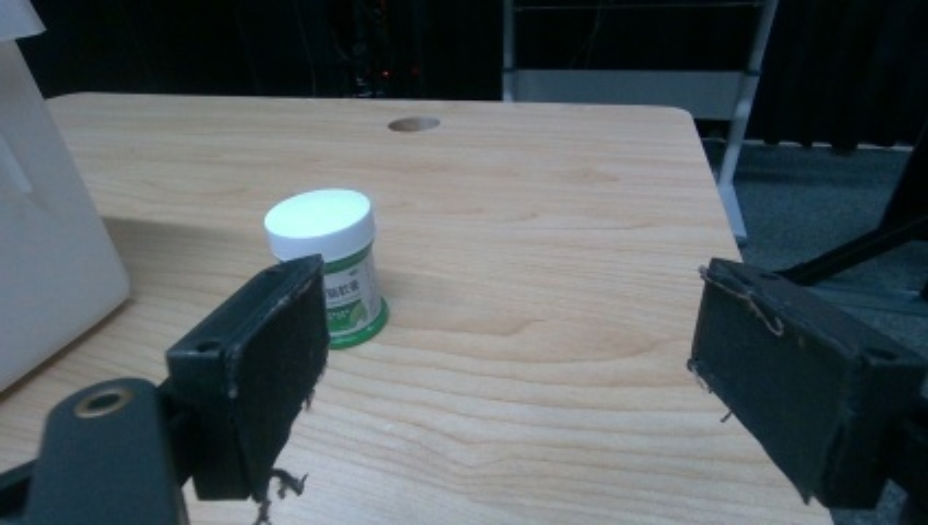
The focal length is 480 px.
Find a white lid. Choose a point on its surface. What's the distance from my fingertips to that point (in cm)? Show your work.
Where the fingertips would meet: at (500, 289), depth ~ 11.2 cm
White lid: at (318, 224), depth ~ 17.4 cm
Ahead = object depth - fingertip depth = 17.4 - 11.2 = 6.2 cm
Right of the fingertips ~ -6.2 cm
Down from the fingertips ~ -2.0 cm
Straight-line distance = sqrt(ahead**2 + right**2 + down**2) = sqrt(6.2**2 + (-6.2)**2 + (-2.0)**2) = 9.0 cm
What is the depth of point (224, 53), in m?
2.070
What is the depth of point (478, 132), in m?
0.424
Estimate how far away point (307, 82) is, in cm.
212.9
